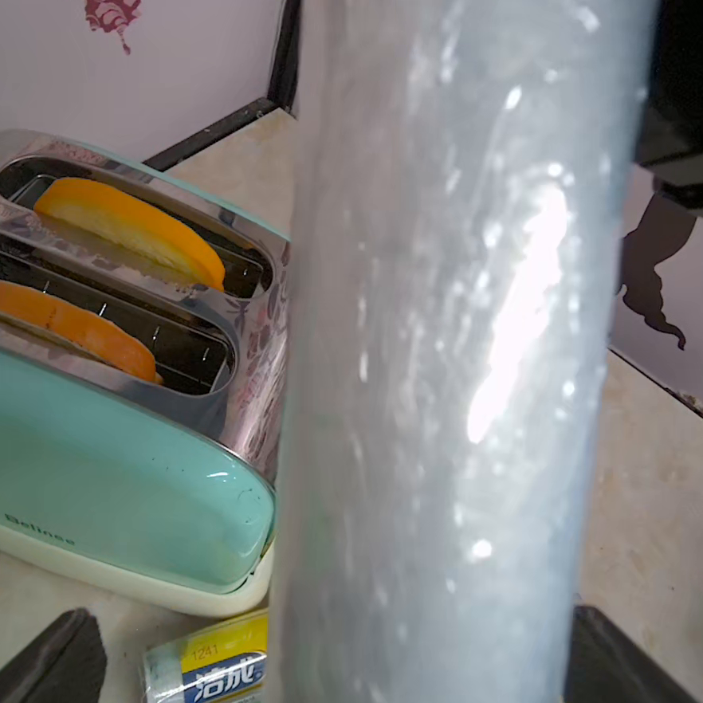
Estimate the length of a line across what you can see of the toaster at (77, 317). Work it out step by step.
Physical span ~ 24.0 cm
Edges: (0, 549), (130, 161)
Span in the image = sqrt((130 - 0)**2 + (549 - 161)**2) = 409 px
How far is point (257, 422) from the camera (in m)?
0.253
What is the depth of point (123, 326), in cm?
25.4
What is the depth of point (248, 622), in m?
0.342
